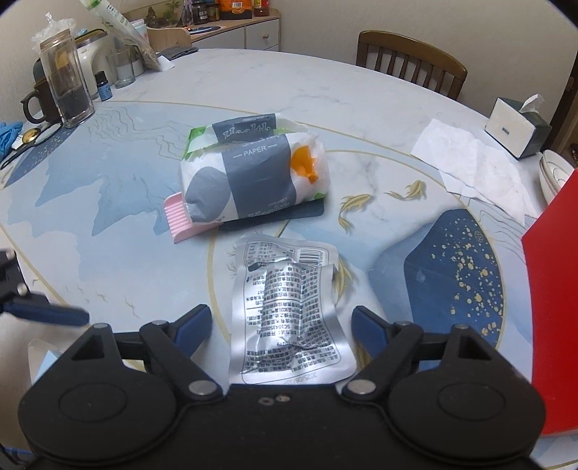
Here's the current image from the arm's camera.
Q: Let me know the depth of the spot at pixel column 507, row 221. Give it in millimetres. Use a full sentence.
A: Looking through the camera, the spot at pixel column 507, row 221 is about 217 mm away.
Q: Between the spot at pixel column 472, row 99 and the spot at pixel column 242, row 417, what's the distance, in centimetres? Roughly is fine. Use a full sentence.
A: The estimated distance from the spot at pixel column 242, row 417 to the spot at pixel column 472, row 99 is 127 cm.
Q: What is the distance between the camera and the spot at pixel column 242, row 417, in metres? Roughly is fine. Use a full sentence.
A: The range from the camera to the spot at pixel column 242, row 417 is 0.05 m.
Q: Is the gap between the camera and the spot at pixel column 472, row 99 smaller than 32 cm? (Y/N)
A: N.
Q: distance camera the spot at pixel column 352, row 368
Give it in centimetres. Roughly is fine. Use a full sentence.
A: The distance between the lens and the spot at pixel column 352, row 368 is 14 cm.
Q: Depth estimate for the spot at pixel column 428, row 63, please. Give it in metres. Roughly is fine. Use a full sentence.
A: The spot at pixel column 428, row 63 lies at roughly 0.74 m from the camera.
